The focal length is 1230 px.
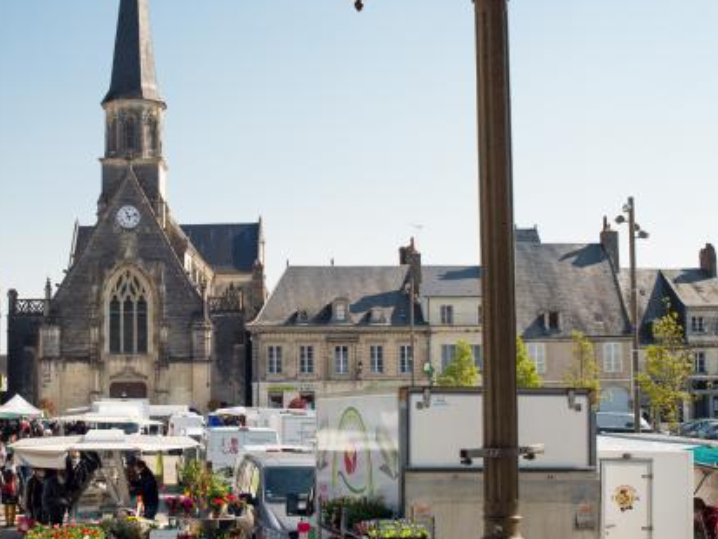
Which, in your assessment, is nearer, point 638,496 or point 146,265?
point 638,496

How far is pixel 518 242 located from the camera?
63.0 meters

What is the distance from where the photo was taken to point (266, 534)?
54.7 ft

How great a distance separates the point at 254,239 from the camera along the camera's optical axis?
78738 millimetres

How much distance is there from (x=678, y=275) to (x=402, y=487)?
174ft

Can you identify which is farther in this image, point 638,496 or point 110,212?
point 110,212

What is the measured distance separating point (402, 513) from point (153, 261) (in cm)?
4893

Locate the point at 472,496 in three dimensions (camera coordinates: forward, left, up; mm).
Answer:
(13356, -1220, -2454)

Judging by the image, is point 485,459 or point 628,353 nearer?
point 485,459

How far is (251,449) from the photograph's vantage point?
2310cm

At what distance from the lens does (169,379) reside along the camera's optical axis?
2380 inches

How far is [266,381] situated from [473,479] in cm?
4801

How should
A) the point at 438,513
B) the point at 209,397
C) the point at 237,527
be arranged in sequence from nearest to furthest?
1. the point at 438,513
2. the point at 237,527
3. the point at 209,397

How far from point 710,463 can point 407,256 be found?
46.8 meters

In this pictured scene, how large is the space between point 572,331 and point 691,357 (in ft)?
19.2

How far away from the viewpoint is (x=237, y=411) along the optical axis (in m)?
37.2

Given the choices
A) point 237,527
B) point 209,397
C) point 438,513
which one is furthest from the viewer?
point 209,397

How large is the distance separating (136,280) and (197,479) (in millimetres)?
39059

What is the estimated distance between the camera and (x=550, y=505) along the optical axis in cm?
1347

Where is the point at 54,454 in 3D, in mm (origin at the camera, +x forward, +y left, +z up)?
(20935, 5240, -3191)

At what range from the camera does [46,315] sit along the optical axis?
60.1 metres

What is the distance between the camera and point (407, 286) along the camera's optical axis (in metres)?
62.9

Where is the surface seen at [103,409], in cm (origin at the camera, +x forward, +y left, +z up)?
(3652, 766, -420)
